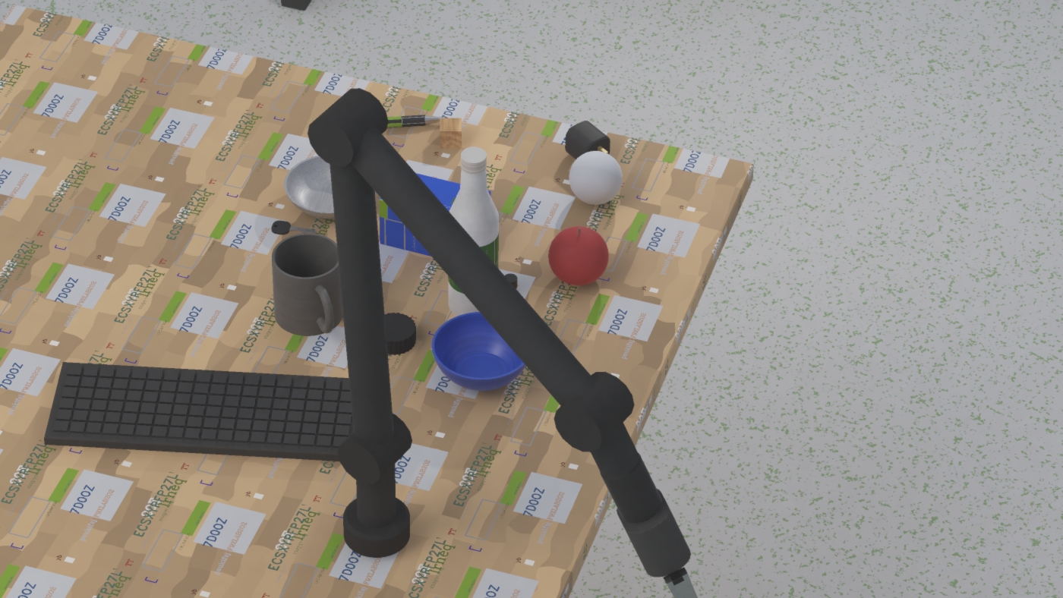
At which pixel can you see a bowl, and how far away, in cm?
(474, 354), 416.4 cm

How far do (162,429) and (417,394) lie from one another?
0.997 feet

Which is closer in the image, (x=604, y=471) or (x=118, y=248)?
(x=604, y=471)

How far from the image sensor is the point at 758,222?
5.348 m

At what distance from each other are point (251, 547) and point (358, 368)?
29.8 cm

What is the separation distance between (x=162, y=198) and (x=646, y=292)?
0.622 meters

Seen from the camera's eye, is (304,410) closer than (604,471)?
No

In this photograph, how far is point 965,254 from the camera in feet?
17.385

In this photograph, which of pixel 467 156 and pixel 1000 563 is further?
pixel 1000 563

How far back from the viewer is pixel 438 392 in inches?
162.19

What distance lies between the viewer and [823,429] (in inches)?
197.15

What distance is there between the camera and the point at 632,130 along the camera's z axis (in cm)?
551.1

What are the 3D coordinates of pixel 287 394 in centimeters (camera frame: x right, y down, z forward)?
(-28.4, 11.2, 408.8)

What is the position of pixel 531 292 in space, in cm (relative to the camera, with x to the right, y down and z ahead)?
(0.0, -0.8, 425.5)

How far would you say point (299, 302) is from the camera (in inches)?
163.61

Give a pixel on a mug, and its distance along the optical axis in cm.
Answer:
(307, 284), 413.6 cm

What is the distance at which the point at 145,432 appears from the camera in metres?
4.037

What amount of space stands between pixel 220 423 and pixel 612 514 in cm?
96.1

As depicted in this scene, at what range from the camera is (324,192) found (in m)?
4.385
